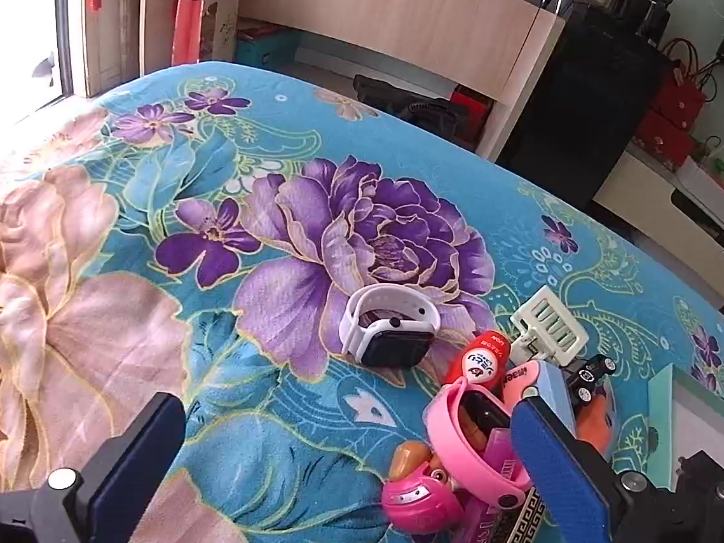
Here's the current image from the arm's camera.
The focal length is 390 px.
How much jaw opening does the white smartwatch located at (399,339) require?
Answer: Approx. 0.049 m.
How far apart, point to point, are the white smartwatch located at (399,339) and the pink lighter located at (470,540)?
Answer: Approx. 0.106 m.
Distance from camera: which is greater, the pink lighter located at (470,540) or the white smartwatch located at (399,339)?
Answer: The white smartwatch.
